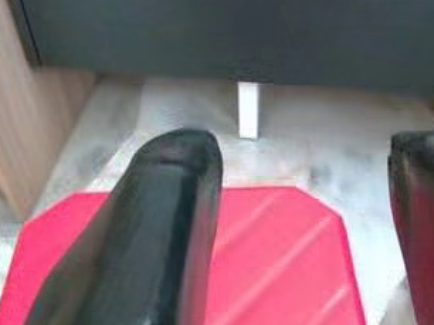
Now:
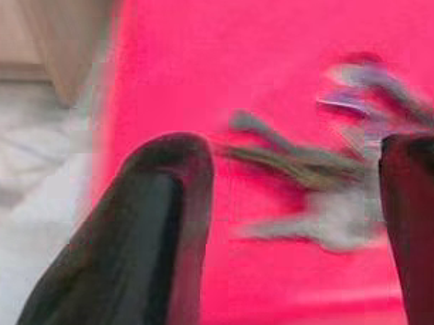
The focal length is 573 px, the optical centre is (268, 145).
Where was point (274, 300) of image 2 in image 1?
out of view
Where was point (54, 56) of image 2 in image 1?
[10, 181]
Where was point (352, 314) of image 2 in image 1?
out of view
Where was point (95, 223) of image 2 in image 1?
on the gripper
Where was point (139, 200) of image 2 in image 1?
on the gripper
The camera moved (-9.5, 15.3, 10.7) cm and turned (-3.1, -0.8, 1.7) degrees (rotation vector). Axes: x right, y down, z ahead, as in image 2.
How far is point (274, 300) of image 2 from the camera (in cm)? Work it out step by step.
Same point in image 1: out of view, so can't triangulate
Estimated depth ≈ 20.5 cm
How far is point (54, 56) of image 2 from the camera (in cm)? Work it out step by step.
Same point in image 1: (10, 181)
Lens distortion: small
With the camera's turn undone = (10, 181) rotated by (3.1, 0.8, -1.7) degrees = (21, 157)
Shift in y = 157 − 56 = 101 px
Pixels from centre = 157 − 145 = 12 px
Depth = (focal length × move down − pixels from centre × move ahead) / shift = (573 × 15.3 − 12 × 10.7) / 101 = (8766.9 − 128.4) / 101 = 8638.5 / 101 = 85.5 cm
